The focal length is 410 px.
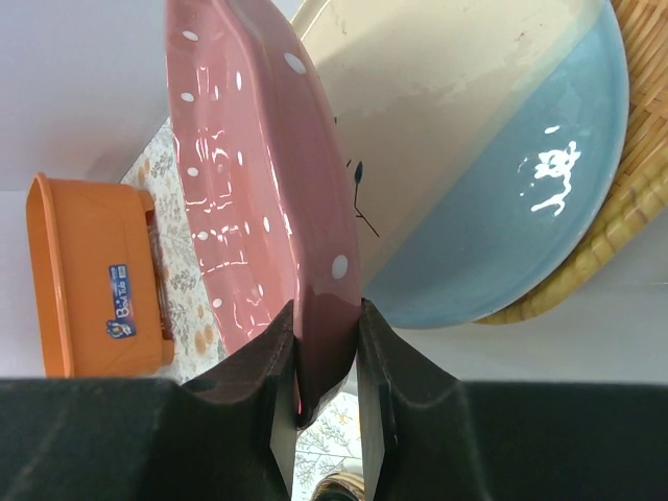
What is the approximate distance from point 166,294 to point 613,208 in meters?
0.706

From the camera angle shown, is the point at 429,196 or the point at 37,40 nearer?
the point at 429,196

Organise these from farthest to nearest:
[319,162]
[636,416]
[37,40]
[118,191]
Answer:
[118,191] → [37,40] → [319,162] → [636,416]

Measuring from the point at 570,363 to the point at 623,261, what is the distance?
0.068m

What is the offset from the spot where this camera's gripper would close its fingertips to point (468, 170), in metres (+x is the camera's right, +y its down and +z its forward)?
(0.063, -0.058, 0.039)

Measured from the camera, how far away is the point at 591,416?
0.032 metres

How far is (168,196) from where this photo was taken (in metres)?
0.684

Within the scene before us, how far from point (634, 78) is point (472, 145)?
6.5 centimetres

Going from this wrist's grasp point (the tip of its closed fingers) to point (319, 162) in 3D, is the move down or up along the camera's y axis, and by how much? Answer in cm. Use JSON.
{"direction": "up", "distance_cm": 4.5}

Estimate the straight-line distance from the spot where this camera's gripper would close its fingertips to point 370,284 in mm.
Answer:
86

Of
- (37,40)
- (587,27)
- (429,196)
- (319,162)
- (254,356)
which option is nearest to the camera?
(254,356)

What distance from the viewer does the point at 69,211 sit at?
62.8 centimetres

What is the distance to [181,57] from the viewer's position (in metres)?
0.206

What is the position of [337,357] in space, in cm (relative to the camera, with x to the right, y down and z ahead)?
(0.1, 3.1, 12.5)

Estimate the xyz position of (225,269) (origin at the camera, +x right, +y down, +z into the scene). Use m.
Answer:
(-0.067, 0.009, 0.254)

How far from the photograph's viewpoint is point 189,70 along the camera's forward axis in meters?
0.212

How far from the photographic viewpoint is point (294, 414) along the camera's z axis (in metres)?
0.120

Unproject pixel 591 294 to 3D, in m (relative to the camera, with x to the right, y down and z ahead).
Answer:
(0.147, 0.023, 0.233)

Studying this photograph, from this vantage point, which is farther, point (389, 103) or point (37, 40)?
point (37, 40)

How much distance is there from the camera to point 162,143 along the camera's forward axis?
686mm

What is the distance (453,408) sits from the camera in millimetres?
40

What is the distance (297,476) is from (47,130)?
2.063ft

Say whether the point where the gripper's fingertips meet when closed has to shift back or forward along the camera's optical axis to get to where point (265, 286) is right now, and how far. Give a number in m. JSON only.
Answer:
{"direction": "forward", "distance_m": 0.074}

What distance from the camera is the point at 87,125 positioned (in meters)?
0.647

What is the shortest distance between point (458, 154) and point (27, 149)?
2.508 feet

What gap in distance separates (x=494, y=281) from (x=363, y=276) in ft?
0.241

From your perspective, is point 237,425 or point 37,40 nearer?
point 237,425
